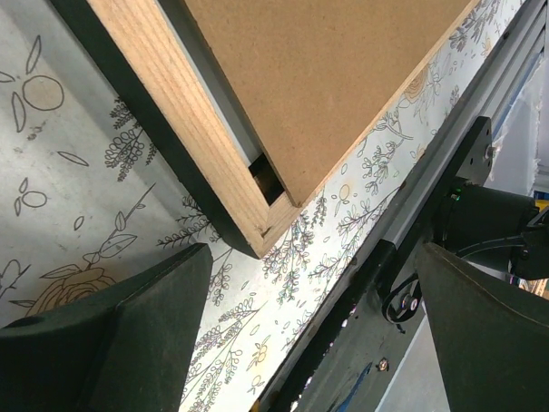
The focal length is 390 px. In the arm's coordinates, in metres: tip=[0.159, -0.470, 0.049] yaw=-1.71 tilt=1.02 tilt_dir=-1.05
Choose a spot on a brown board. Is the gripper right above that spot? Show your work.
Brown board: at (323, 42)
Spot straight below the gripper: (285, 237)
Gap right in the image ≈ 0.023 m
Gap up in the image ≈ 0.074 m
Image right, in the arm's axes = (cos(yaw), sin(yaw)) = (cos(-1.71), sin(-1.71)) = (-0.139, -0.990)
Image up, in the arm's axes = (-sin(yaw), cos(yaw)) = (0.990, -0.139)
Move = gap right × image right + gap up × image up = 0.023 × (-0.139, -0.990) + 0.074 × (0.990, -0.139) = (0.070, -0.033) m
Target = tip + move = (0.159, -0.470) + (0.070, -0.033) = (0.229, -0.503) m
Distance to move = √(0.070² + (-0.033)²) = 0.077 m
Lined up (within 0.02 m)? 0.077 ≥ 0.02, so no
